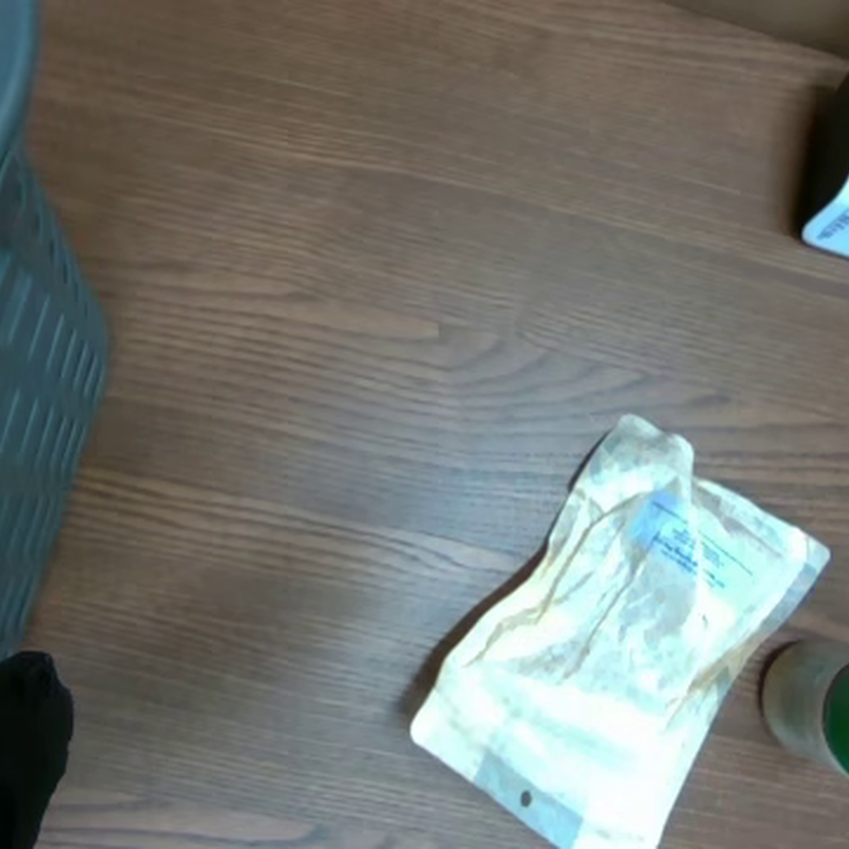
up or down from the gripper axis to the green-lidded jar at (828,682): down
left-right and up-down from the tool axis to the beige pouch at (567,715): right: 0.067 m and down: 0.246 m
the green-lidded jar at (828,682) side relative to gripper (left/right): right
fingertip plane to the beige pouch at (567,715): 0.229 m
